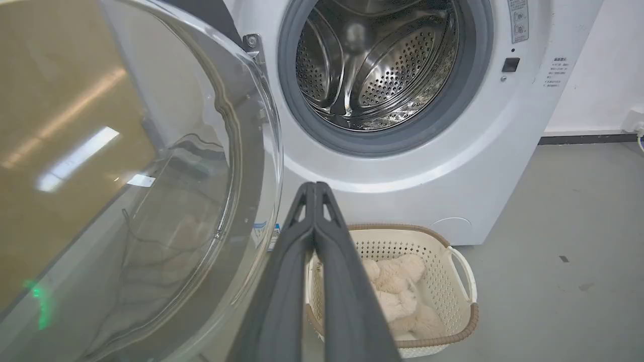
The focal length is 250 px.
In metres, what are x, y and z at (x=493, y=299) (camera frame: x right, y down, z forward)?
(0.405, 0.288, 0.552)

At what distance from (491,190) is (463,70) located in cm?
27.2

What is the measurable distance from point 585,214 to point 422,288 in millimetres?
633

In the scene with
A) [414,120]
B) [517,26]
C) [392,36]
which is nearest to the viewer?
[517,26]

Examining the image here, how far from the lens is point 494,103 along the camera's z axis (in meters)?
0.42

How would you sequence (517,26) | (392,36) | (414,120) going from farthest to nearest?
(392,36), (414,120), (517,26)

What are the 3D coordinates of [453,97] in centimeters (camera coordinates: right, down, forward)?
(23.6, -13.8, 42.7)

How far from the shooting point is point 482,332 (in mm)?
501

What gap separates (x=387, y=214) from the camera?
567mm

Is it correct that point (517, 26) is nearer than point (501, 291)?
Yes

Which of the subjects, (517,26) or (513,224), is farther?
(513,224)

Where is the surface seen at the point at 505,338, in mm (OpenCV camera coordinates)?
(387, 340, 487)

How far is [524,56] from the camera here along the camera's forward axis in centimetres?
37.0

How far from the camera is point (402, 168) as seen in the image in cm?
50.9

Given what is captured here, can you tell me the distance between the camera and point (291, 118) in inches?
17.70

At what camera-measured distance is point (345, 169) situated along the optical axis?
514 millimetres

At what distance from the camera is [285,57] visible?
0.38 meters

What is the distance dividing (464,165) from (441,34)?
1.234ft

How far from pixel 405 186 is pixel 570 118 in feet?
3.24

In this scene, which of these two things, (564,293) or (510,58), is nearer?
(510,58)

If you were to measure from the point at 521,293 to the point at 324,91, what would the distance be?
0.76 metres

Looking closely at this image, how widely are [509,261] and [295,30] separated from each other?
2.441ft

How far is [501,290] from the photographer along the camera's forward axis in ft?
1.86
